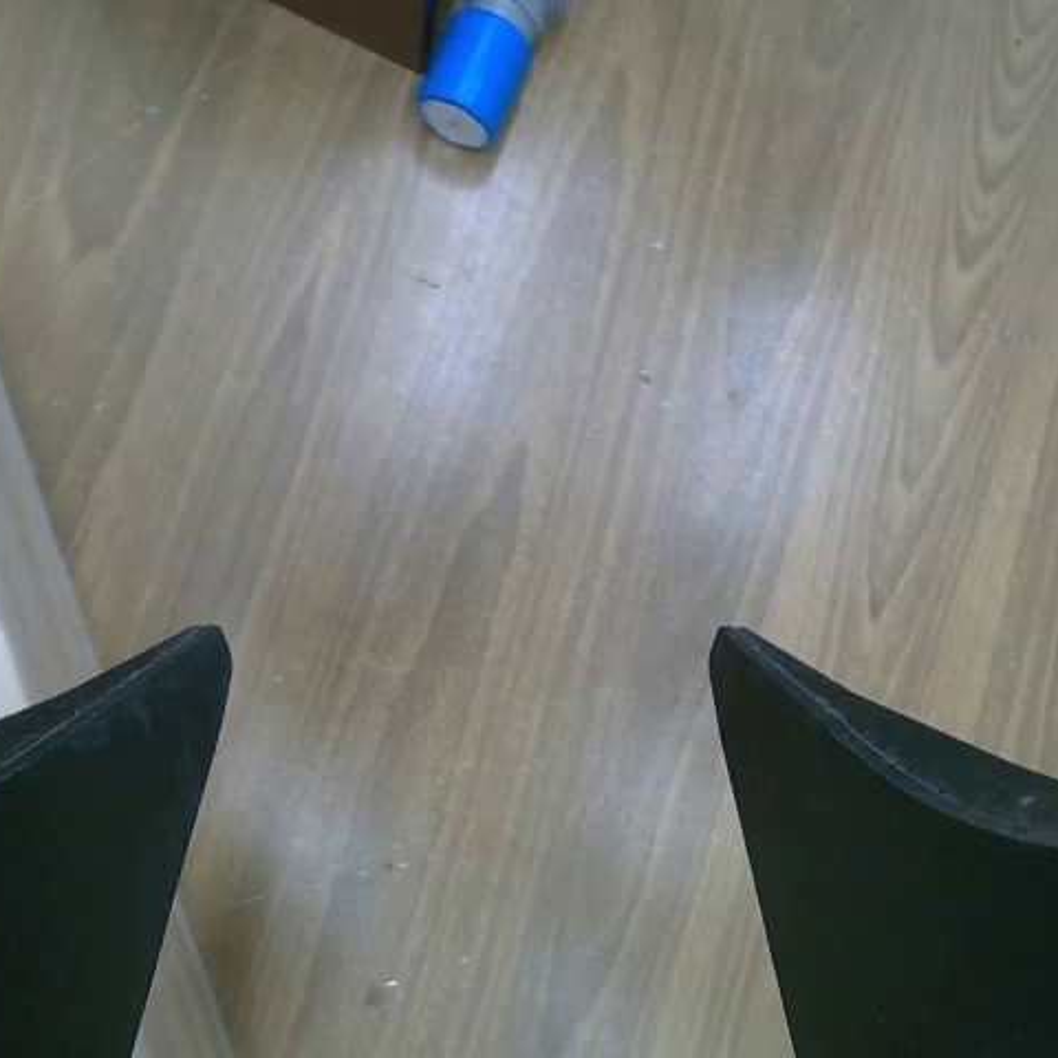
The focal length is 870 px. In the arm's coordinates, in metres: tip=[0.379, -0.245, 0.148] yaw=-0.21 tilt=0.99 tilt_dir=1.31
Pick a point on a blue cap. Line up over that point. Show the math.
Blue cap: pixel (470, 89)
Spot straight below the gripper: (455, 645)
Offset right in the picture ≈ 0.002 m
Offset up in the picture ≈ 0.166 m
Picture right, in the arm's axes = (cos(yaw), sin(yaw)) = (cos(-0.21), sin(-0.21)) = (0.978, -0.208)
Picture up, in the arm's axes = (-sin(yaw), cos(yaw)) = (0.208, 0.978)
Move = offset right × picture right + offset up × picture up = 0.002 × (0.978, -0.208) + 0.166 × (0.208, 0.978) = (0.036, 0.162) m
New position = tip + move = (0.379, -0.245) + (0.036, 0.162) = (0.415, -0.083) m
Distance to move = √(0.036² + 0.162²) = 0.166 m
Already lined up (within 0.02 m)? 0.166 ≥ 0.02, so no
